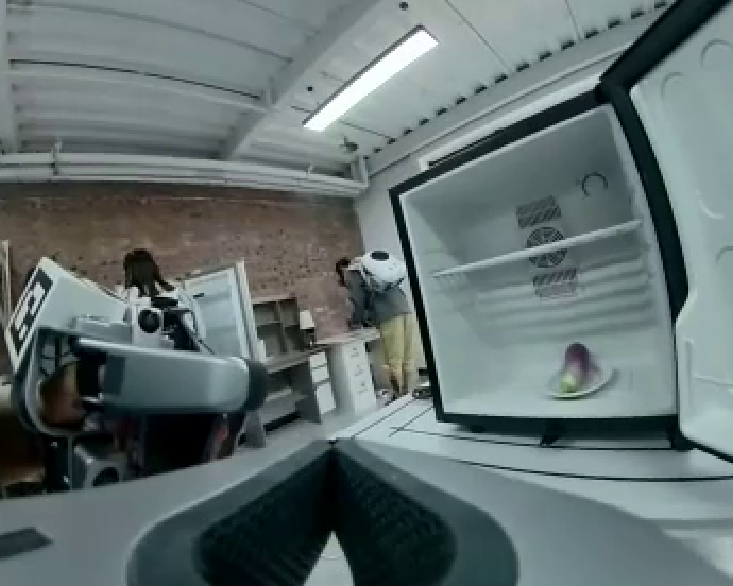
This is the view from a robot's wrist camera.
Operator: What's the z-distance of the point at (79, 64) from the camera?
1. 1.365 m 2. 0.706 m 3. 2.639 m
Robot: 1. 1.365 m
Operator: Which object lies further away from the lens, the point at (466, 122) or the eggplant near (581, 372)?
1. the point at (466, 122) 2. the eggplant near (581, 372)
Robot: 1. the point at (466, 122)
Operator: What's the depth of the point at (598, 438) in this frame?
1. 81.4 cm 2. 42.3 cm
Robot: 2. 42.3 cm
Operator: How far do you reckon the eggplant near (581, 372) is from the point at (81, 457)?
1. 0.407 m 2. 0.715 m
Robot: 2. 0.715 m
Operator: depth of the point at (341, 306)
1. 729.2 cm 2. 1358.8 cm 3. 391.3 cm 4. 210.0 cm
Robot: 3. 391.3 cm
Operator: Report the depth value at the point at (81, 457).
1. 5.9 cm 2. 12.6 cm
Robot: 2. 12.6 cm
